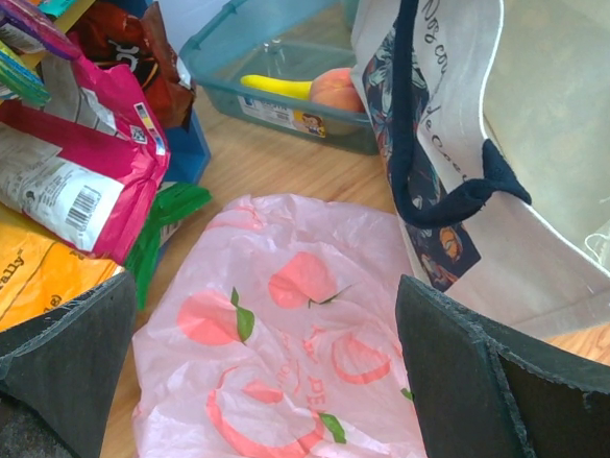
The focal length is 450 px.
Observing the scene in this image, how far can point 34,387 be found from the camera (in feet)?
0.260

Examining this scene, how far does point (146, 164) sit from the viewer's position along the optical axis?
356 mm

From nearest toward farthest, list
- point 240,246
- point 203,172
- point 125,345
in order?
point 125,345, point 240,246, point 203,172

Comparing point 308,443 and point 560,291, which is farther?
point 308,443

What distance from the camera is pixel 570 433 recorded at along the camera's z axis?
6.7cm

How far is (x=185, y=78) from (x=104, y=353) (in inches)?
14.44

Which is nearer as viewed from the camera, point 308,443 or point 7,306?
point 308,443

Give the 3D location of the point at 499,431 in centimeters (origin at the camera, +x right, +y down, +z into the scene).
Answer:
(3.6, 3.7, 8.6)

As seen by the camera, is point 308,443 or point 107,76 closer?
point 308,443

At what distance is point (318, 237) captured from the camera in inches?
17.01

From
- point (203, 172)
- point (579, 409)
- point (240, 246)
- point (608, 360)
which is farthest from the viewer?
point (203, 172)

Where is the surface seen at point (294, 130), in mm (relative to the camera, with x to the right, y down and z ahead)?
(-15, -130, 600)

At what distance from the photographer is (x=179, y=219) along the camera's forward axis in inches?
19.53

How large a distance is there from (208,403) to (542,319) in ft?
0.661

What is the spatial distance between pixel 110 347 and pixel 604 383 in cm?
11.0

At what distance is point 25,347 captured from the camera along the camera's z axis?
80mm

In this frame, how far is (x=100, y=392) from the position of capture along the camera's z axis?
0.113m

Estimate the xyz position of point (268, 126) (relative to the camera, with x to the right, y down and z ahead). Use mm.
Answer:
(-52, -142, 622)

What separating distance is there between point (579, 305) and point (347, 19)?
0.631 m

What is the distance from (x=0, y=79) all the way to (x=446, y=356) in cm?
28.6

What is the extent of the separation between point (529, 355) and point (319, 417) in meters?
0.210

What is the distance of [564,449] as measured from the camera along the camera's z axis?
0.068 metres

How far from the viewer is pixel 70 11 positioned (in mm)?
319
